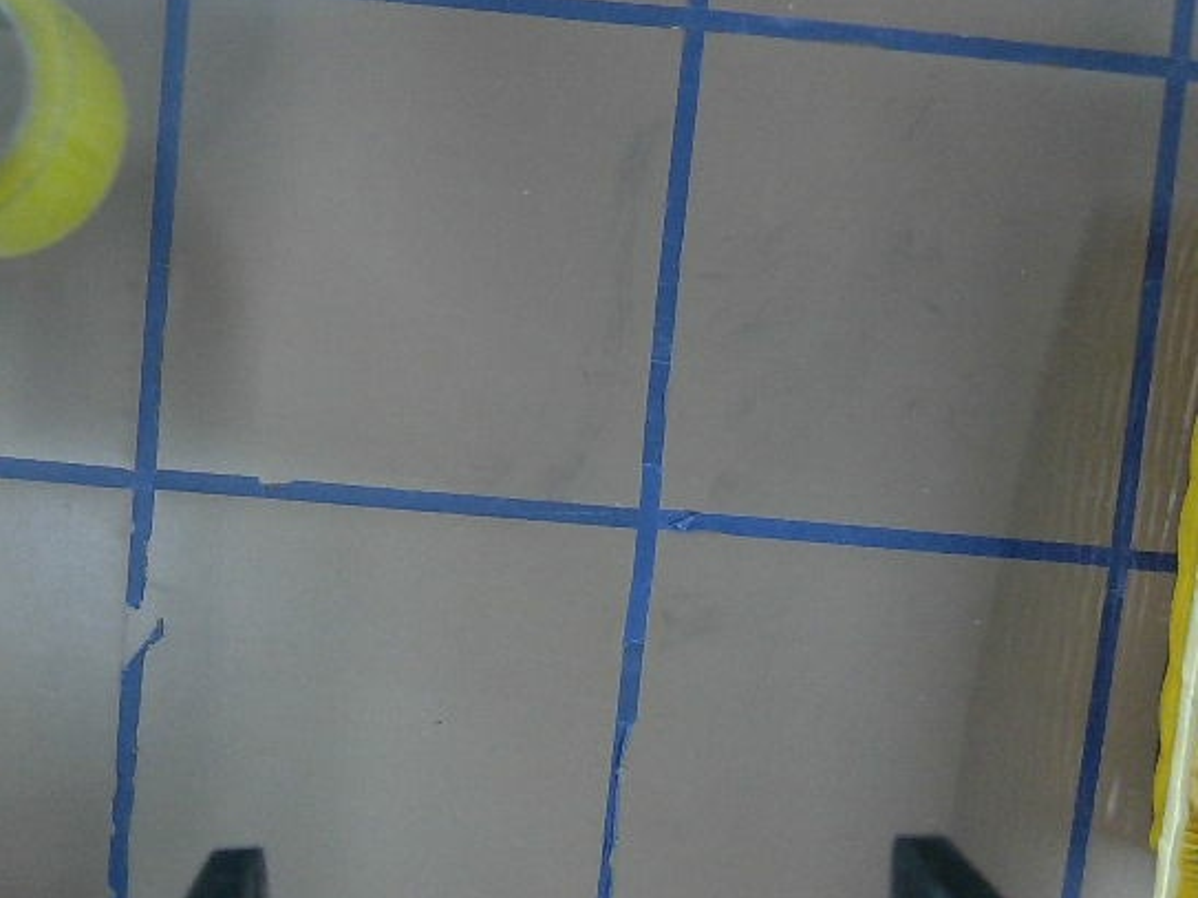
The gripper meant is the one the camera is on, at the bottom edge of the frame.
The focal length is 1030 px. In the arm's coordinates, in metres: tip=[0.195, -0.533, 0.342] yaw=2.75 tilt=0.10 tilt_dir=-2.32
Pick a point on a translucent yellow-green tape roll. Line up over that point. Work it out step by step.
Translucent yellow-green tape roll: at (47, 135)
Going straight down, the gripper lands at: (504, 609)
Error right in the image: about -0.176 m
Error up in the image: about 0.202 m
Image right, in the arm's axes = (cos(yaw), sin(yaw)) = (cos(2.75), sin(2.75)) = (-0.924, 0.382)
Image up, in the arm's axes = (-sin(yaw), cos(yaw)) = (-0.382, -0.924)
Move = error right * image right + error up * image up = -0.176 * (-0.924, 0.382) + 0.202 * (-0.382, -0.924) = (0.085, -0.254) m
Goal = tip + move = (0.195, -0.533) + (0.085, -0.254) = (0.280, -0.787) m
Length of the move = sqrt(0.085^2 + (-0.254)^2) = 0.268 m
Lined up to begin with (within 0.02 m)? 0.268 >= 0.02, so no
